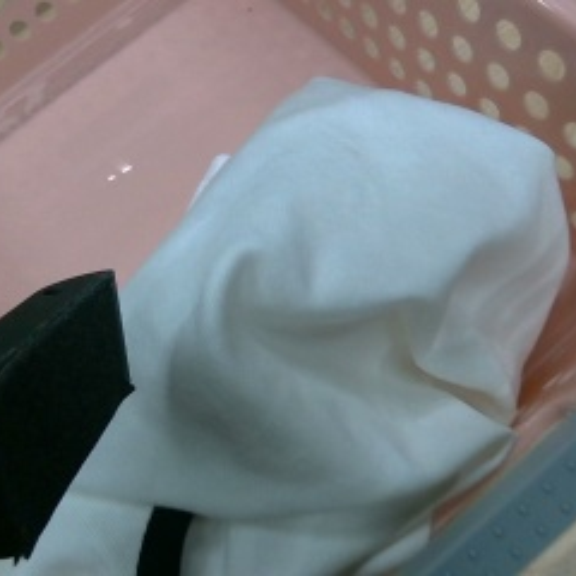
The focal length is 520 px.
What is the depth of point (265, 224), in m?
0.106
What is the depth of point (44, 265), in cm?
22.7
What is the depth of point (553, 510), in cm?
9.3
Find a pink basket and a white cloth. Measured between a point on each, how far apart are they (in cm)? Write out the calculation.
Pink basket: at (30, 181), depth ≈ 24.1 cm
White cloth: at (342, 325), depth ≈ 11.2 cm
Offset in the image plane ≈ 15.2 cm
Depth offset = 24.1 - 11.2 = 12.9 cm
Distance = √(offset in the image plane² + depth offset²) = √(15.2² + 12.9²) = 19.9 cm
